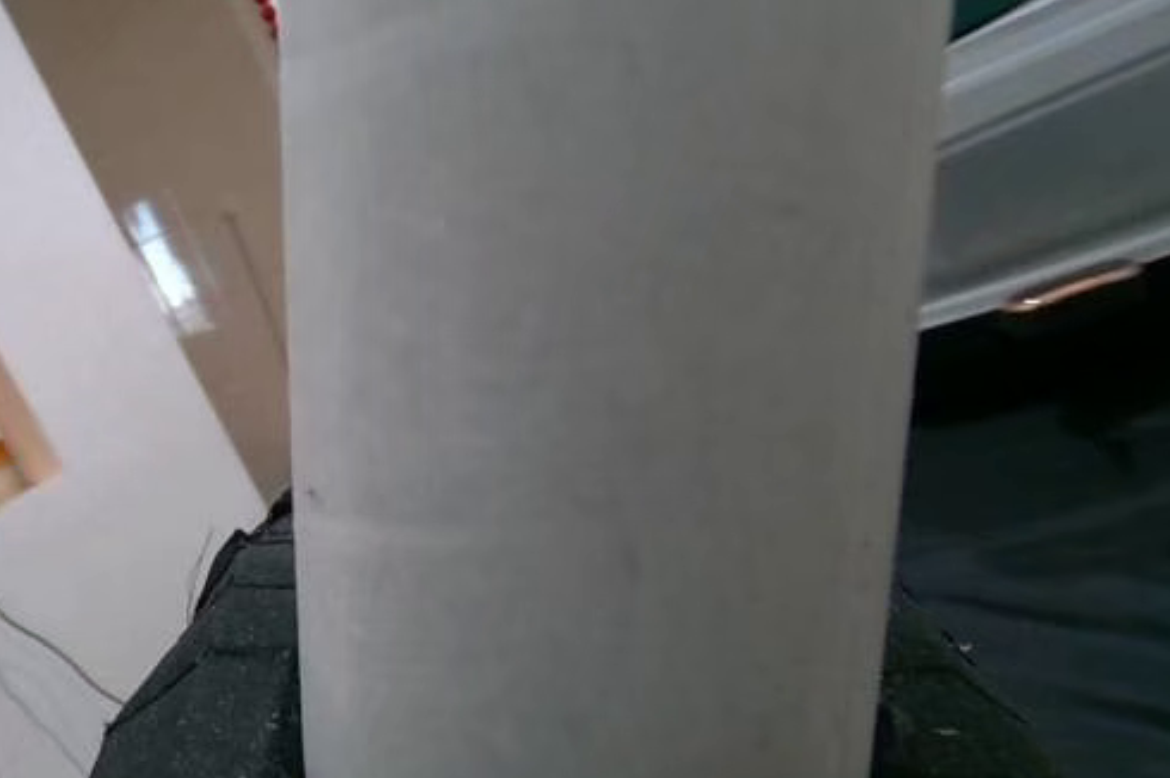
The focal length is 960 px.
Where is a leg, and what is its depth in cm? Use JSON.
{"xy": [612, 418], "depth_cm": 5.2}
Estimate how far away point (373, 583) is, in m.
0.056
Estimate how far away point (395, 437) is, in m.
0.055
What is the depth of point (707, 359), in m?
0.052
